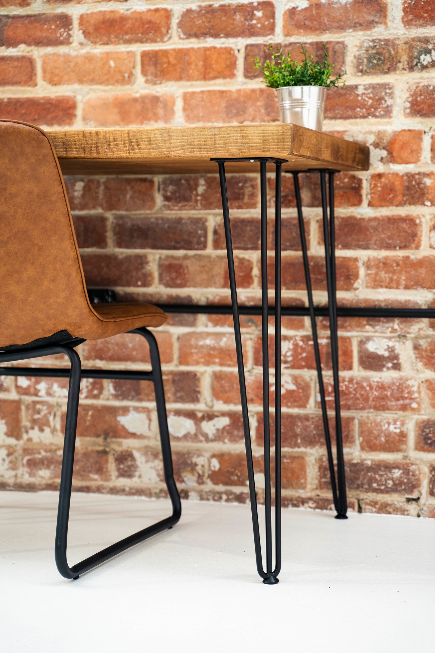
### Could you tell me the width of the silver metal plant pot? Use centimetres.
9 cm.

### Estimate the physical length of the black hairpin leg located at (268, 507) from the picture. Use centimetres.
77 cm.

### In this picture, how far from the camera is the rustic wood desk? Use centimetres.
189 cm.

